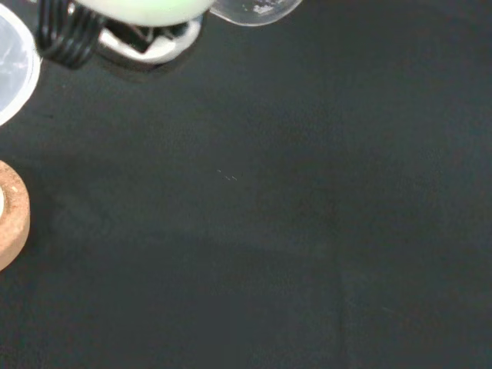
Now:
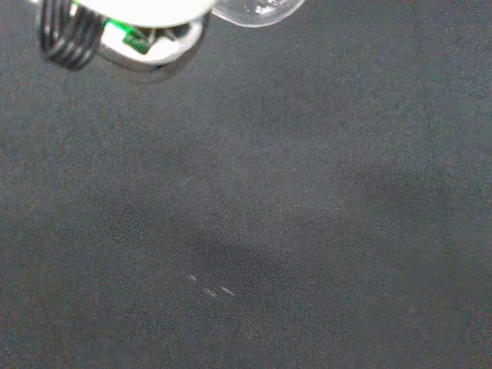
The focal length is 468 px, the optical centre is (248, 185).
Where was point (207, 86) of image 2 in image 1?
[223, 84]
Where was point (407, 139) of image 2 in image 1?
[318, 121]
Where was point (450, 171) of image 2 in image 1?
[337, 137]
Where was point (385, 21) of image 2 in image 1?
[310, 62]
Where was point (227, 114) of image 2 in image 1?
[233, 98]
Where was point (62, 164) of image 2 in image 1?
[159, 112]
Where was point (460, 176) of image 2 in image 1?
[341, 140]
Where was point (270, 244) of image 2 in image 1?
[254, 158]
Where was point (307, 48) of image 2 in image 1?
[271, 71]
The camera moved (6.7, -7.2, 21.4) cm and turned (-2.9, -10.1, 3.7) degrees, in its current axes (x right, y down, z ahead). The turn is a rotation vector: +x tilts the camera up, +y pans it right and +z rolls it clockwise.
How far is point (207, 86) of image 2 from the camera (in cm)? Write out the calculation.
In image 1: (223, 84)
Lens distortion: small
With the camera's turn undone = (223, 84) rotated by (2.9, 10.1, -3.7) degrees = (299, 57)
Disparity in x = 299 − 207 = 92 px
Pixels from centre = 299 − 248 = 51 px
Depth = (focal length × move right − pixels from centre × move ahead) / disparity = (468 × 6.7 − 51 × 21.4) / 92 = (3135.6 − 1091.4) / 92 = 2044.2 / 92 = 22.2 cm
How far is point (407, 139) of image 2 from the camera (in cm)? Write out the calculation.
In image 1: (318, 121)
Lens distortion: small
With the camera's turn undone = (318, 121) rotated by (2.9, 10.1, -3.7) degrees = (401, 86)
Disparity in y = 86 − 139 = -53 px
Pixels from centre = 86 − 185 = -99 px
Depth = (focal length × move down − pixels from centre × move ahead) / disparity = (468 × (-7.2) − (-99) × 21.4) / (-53) = (-3369.6 − (-2118.6)) / (-53) = -1251 / (-53) = 23.6 cm
